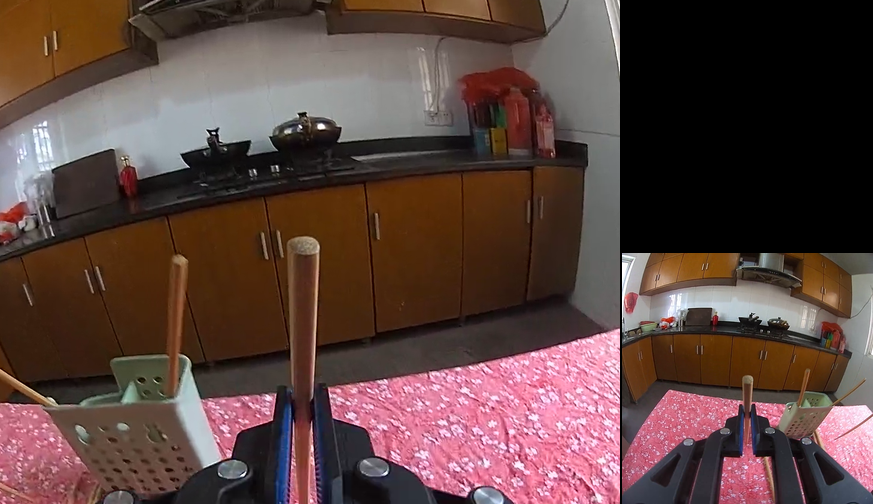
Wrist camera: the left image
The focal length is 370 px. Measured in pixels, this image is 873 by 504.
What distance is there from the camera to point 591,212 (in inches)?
57.29

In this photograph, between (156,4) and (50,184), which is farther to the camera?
(50,184)

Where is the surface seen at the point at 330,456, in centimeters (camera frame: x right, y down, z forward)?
(0.5, 4.5, 7.3)

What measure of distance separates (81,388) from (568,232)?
255.3 cm

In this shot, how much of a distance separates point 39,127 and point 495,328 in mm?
2700

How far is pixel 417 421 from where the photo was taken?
0.368 m

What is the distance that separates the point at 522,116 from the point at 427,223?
0.817 meters

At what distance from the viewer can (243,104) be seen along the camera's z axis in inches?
70.21

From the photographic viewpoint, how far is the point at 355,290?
59.90 inches

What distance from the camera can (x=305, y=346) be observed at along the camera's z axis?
3.74 inches

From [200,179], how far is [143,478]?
59.92 inches

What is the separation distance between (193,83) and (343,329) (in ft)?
4.716

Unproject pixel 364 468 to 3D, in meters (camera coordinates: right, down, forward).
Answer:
(0.012, 0.045, 0.068)

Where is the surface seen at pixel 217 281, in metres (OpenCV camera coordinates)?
(-0.366, 0.115, 1.443)

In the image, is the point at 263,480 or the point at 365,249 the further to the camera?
the point at 365,249

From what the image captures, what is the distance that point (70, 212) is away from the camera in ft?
5.695

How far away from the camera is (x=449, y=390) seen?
40.8 cm

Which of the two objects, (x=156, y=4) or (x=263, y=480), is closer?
(x=263, y=480)

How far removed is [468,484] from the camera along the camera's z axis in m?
0.272

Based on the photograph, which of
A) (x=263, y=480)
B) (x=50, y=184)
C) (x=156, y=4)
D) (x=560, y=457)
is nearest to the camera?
(x=263, y=480)

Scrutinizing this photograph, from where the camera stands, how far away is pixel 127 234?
1.336m

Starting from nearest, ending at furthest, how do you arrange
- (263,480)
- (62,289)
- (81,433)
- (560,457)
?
(263,480), (81,433), (560,457), (62,289)

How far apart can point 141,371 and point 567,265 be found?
1983 mm
